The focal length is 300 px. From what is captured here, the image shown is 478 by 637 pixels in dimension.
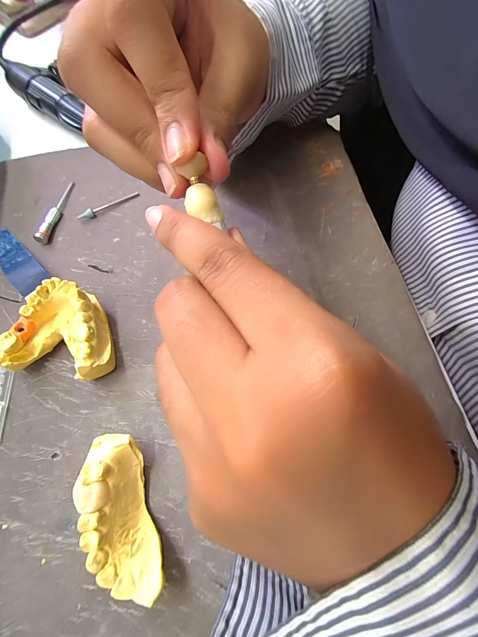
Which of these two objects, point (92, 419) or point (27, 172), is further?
point (27, 172)

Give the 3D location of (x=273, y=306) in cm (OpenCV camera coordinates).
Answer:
(0.8, -0.3, 7.0)

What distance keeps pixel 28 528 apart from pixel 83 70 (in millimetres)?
203

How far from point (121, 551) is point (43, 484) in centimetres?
6.0

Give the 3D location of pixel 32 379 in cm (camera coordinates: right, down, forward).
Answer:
(-12.6, 3.7, 18.3)

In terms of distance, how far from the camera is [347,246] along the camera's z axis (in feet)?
0.698

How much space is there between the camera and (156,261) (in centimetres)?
21.3

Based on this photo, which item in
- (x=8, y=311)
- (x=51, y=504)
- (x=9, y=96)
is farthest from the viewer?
(x=9, y=96)

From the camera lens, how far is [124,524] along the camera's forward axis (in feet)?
0.465

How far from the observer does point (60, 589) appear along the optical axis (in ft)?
0.469

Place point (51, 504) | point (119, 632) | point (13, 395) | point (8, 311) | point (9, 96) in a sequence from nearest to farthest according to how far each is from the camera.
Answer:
point (119, 632) → point (51, 504) → point (13, 395) → point (8, 311) → point (9, 96)

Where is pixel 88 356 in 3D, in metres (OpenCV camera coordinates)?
(-0.082, 0.021, 0.165)

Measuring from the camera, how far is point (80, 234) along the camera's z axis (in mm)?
224

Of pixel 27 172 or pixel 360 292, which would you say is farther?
pixel 27 172

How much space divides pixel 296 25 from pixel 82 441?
0.867ft

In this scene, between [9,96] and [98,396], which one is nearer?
[98,396]

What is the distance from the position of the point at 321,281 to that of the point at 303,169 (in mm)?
101

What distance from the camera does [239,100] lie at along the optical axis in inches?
4.62

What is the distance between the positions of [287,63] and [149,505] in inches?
9.64

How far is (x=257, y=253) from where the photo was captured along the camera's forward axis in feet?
0.701

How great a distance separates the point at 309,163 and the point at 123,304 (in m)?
0.182

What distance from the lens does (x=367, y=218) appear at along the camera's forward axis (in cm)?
22.2

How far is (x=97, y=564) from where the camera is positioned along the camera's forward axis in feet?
0.419
